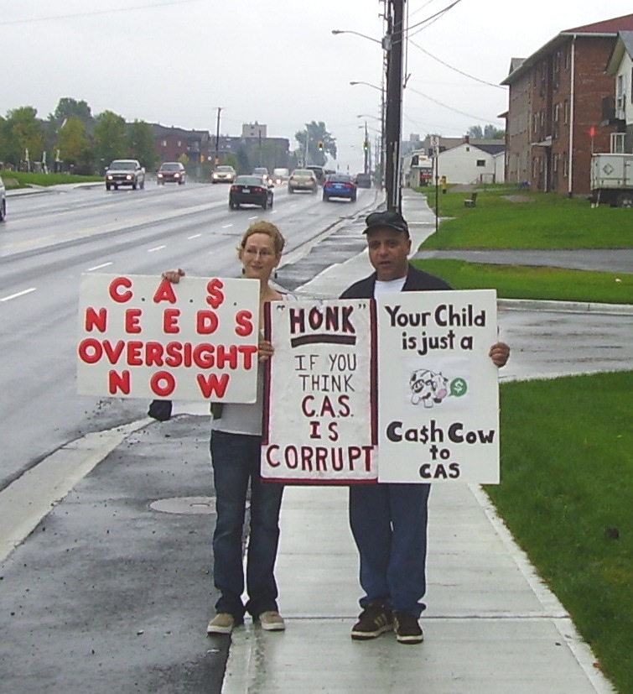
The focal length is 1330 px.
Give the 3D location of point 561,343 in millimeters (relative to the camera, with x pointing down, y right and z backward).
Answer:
(-43, 3127, -16984)

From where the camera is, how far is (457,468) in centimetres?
580

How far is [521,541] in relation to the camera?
7418 mm

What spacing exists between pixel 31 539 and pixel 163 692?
265 cm

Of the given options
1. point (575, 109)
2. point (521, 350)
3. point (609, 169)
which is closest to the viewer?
point (521, 350)

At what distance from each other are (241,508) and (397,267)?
1.28 metres

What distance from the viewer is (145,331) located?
593 centimetres

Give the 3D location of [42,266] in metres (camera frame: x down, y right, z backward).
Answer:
(-1.71, -5.84, -28.31)

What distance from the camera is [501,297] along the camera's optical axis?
73.2 feet

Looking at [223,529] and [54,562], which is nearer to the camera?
[223,529]

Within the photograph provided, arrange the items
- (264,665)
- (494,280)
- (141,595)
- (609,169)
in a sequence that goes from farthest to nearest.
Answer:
(609,169) > (494,280) > (141,595) > (264,665)

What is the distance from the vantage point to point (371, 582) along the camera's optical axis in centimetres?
592

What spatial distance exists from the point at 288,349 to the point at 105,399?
7954mm

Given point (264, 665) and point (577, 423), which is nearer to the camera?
point (264, 665)

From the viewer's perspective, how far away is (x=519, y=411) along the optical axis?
36.8 ft

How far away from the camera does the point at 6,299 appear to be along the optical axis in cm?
2186

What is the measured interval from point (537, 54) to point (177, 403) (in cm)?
6446

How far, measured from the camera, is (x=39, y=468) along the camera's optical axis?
10016 mm

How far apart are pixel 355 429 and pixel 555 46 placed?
6576cm

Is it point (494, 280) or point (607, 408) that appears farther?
point (494, 280)

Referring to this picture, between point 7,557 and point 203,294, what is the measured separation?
229 centimetres

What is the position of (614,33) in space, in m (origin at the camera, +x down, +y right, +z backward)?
(-15.07, 14.34, -64.06)

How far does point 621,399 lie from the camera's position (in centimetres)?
1191
